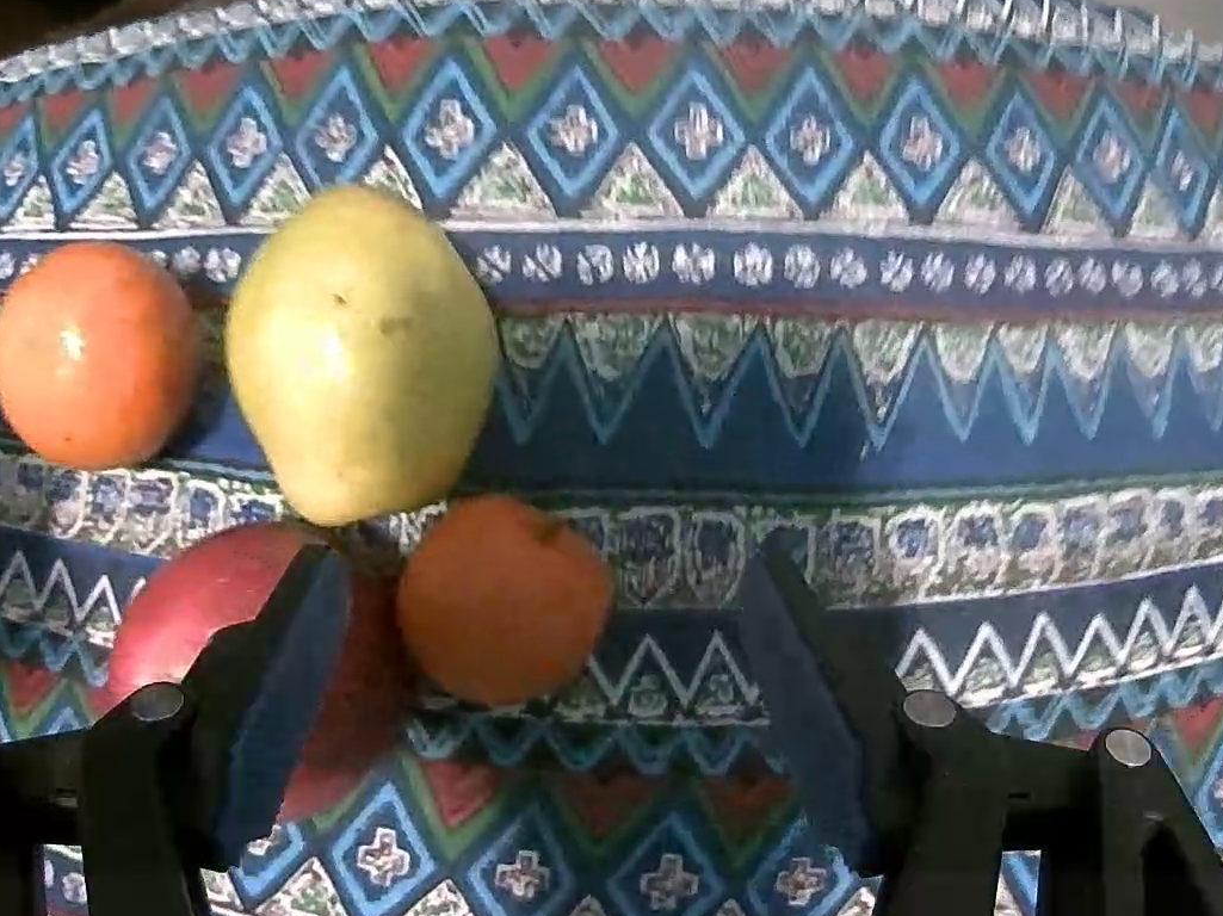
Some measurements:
Where along the depth axis is the red apple near 216,586, counting from the camera? Use centimeters. Tell me briefly.
Roughly 13.5 cm from the viewpoint.
Could you tell me the width of the smaller orange near 501,592? Use centimeters. Tell me briefly.
Roughly 4.3 cm.
How far should the jaws open to grab the yellow fruit near 363,339? Use centimeters. Tell me briefly.
Best guess: 6.0 cm.
